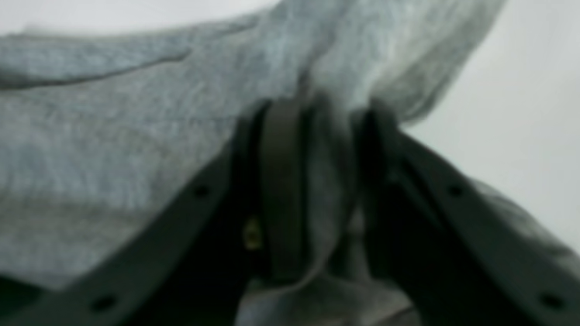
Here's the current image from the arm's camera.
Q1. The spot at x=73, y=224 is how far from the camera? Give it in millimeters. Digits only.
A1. 173

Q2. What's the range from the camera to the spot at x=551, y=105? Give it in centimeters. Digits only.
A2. 14.6

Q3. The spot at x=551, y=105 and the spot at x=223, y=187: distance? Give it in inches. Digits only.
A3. 4.9

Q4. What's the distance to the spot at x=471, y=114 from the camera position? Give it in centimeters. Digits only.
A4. 15.3

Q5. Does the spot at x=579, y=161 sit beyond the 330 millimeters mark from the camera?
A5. no

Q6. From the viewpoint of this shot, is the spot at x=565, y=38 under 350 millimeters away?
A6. yes

